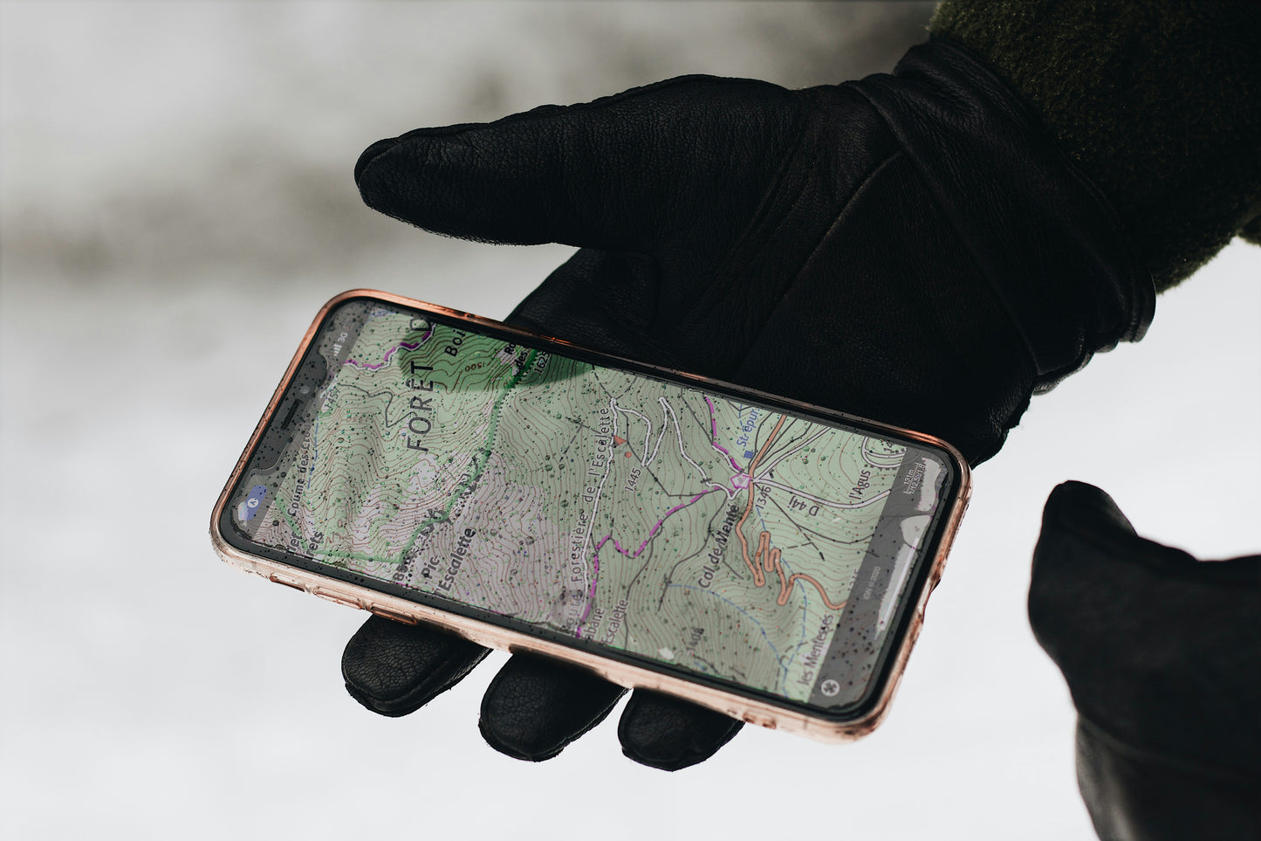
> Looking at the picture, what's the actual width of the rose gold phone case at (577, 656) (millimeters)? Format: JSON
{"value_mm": 60}
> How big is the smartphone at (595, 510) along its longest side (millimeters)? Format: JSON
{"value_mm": 143}
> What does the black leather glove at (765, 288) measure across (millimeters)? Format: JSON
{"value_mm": 108}
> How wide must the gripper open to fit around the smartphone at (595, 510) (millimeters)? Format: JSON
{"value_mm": 63}
